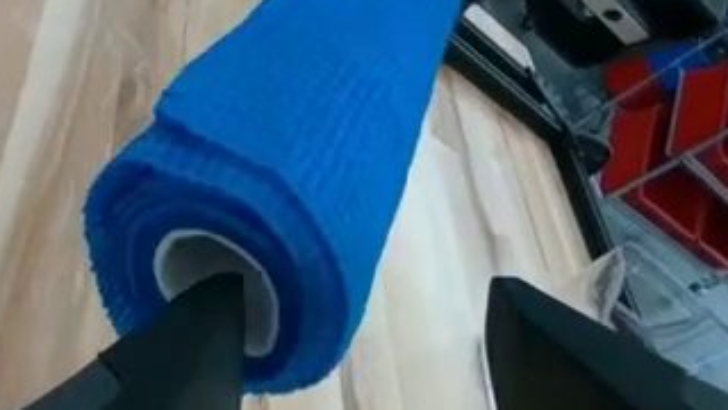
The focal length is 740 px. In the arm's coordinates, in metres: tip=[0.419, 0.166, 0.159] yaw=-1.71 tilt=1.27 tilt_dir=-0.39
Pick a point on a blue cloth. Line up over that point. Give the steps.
Blue cloth: at (265, 162)
Where the gripper would land: below the picture
Gap right in the picture: about -0.026 m
Gap up in the picture: about 0.005 m
Picture right, in the arm's axes = (cos(yaw), sin(yaw)) = (cos(-1.71), sin(-1.71)) = (-0.139, -0.990)
Picture up, in the arm's axes = (-sin(yaw), cos(yaw)) = (0.990, -0.139)
Move = gap right * picture right + gap up * picture up = -0.026 * (-0.139, -0.990) + 0.005 * (0.990, -0.139) = (0.009, 0.025) m
Target = tip + move = (0.419, 0.166) + (0.009, 0.025) = (0.428, 0.191) m
Length of the move = sqrt(0.009^2 + 0.025^2) = 0.027 m
Lined up to begin with (within 0.02 m)? 0.027 >= 0.02, so no
